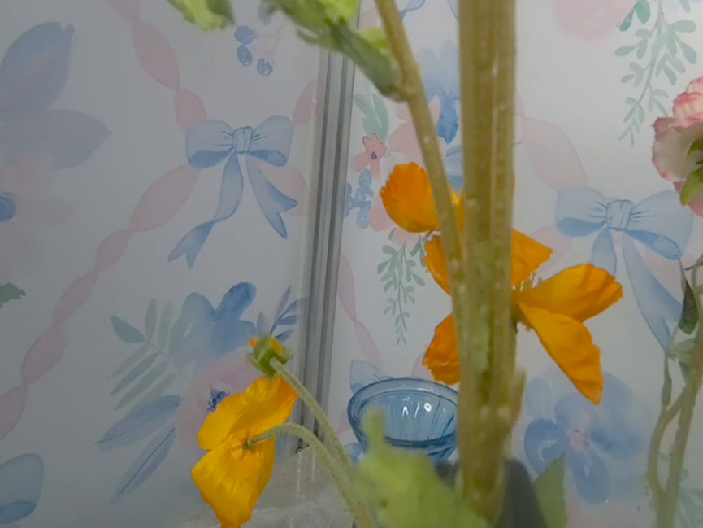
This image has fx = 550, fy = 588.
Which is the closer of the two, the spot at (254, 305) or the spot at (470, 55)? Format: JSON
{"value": "spot at (470, 55)"}
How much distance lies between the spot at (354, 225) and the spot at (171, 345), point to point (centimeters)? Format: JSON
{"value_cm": 25}
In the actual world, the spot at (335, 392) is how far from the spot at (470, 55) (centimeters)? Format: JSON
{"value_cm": 80}
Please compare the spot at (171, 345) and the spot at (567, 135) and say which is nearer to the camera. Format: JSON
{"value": "spot at (567, 135)"}
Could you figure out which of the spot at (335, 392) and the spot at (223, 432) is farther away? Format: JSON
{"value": "spot at (335, 392)"}
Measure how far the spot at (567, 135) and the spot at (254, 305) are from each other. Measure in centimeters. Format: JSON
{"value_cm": 45}
